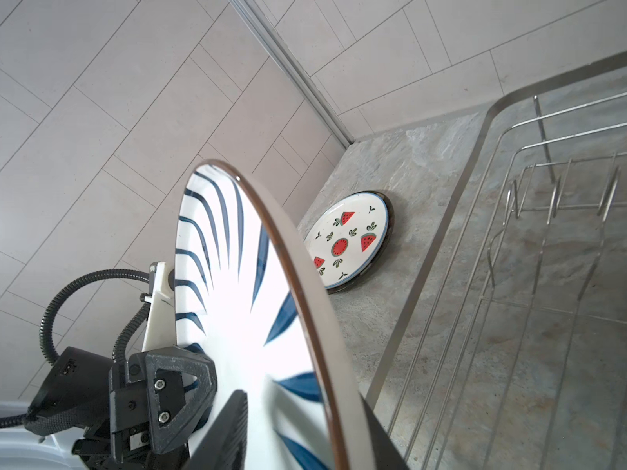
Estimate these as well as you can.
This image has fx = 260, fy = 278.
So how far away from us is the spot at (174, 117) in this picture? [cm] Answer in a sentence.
In camera coordinates, the spot at (174, 117) has a depth of 60.2 centimetres.
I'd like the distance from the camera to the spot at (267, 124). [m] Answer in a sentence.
The distance from the camera to the spot at (267, 124) is 0.718 metres.
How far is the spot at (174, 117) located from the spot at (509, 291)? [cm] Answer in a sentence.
The spot at (174, 117) and the spot at (509, 291) sit about 69.0 centimetres from each other.
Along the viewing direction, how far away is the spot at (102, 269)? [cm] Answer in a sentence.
The depth of the spot at (102, 269) is 55.1 centimetres.
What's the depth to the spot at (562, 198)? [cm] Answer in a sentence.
Along the camera's viewing axis, the spot at (562, 198) is 32.9 centimetres out.
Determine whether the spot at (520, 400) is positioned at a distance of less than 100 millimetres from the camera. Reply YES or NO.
NO
